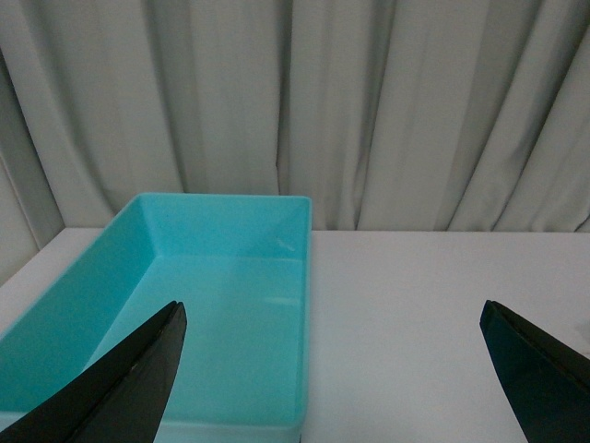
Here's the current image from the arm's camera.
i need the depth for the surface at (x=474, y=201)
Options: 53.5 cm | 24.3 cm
53.5 cm
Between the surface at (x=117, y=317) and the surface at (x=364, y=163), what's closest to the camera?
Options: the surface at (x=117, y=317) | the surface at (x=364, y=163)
the surface at (x=117, y=317)
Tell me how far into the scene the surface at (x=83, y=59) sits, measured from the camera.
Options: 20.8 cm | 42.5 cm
42.5 cm
